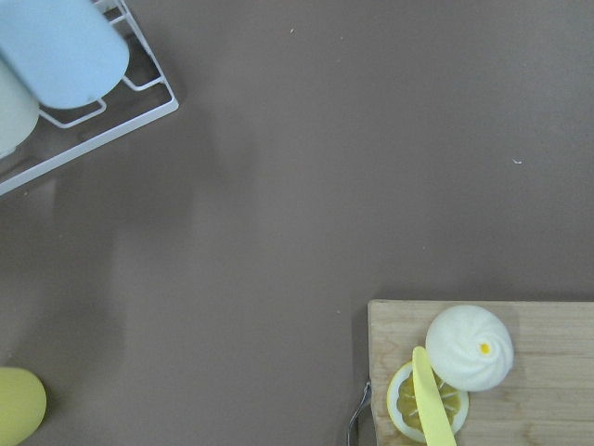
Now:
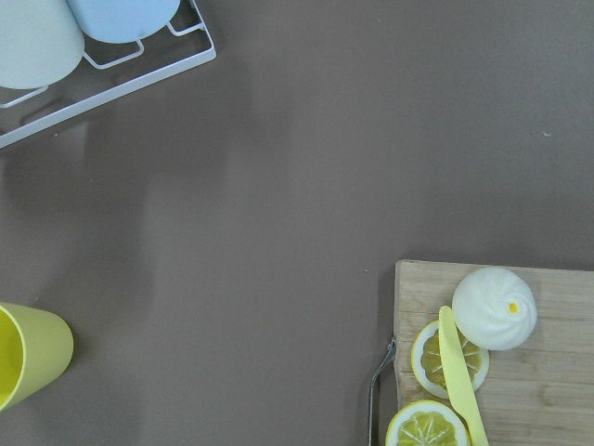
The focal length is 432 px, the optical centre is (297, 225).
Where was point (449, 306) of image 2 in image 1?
[423, 346]
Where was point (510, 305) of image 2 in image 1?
[482, 345]
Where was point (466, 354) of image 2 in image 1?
[443, 396]
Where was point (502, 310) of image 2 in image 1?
[474, 351]
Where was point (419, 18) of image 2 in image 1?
[379, 51]
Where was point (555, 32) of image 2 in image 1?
[519, 55]
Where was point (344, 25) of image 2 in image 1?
[305, 65]
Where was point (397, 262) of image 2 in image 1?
[369, 302]
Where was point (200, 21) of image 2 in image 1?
[161, 75]
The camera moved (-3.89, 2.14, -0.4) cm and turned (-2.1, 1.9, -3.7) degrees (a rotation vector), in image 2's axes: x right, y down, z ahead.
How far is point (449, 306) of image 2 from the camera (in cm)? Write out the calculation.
In image 1: (423, 346)
Lens distortion: small
Without the rotation = (423, 346) rotated by (2.1, -1.9, 3.7) degrees = (399, 335)
Shift in x = 399 - 449 = -50 px
Pixels from centre = 399 - 297 = 102 px
Depth = (focal length * move right - pixels from centre * move ahead) / shift = (432 * (-3.89) - 102 * (-0.4)) / (-50) = (-1680.48 - (-40.8)) / (-50) = -1639.68 / (-50) = 32.8 cm
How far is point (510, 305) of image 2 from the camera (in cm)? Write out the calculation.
In image 1: (482, 345)
Lens distortion: small
Without the rotation = (482, 345) rotated by (2.1, -1.9, 3.7) degrees = (456, 338)
Shift in x = 456 - 510 = -54 px
Pixels from centre = 456 - 297 = 159 px
Depth = (focal length * move right - pixels from centre * move ahead) / shift = (432 * (-3.89) - 159 * (-0.4)) / (-54) = (-1680.48 - (-63.6)) / (-54) = -1616.88 / (-54) = 29.9 cm
